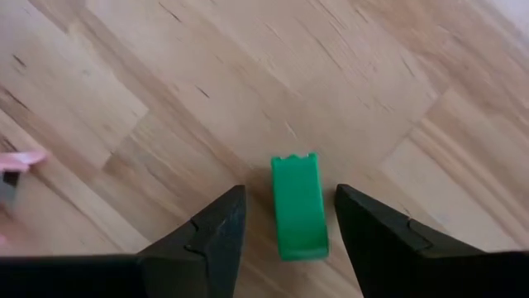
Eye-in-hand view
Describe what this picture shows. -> A small green block sits between two black gripper fingers on a wooden surface, with part of a pink and dark object at the left edge.
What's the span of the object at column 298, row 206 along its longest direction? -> I make the object at column 298, row 206 about 38 mm.
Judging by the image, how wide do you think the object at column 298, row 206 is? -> Around 17 mm across.
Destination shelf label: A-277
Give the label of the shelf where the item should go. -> The item should go to shelf A-277.
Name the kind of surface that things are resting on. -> They are resting on a light brown wooden surface.
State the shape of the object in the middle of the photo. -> It is roughly rectangular, taller than it is wide.
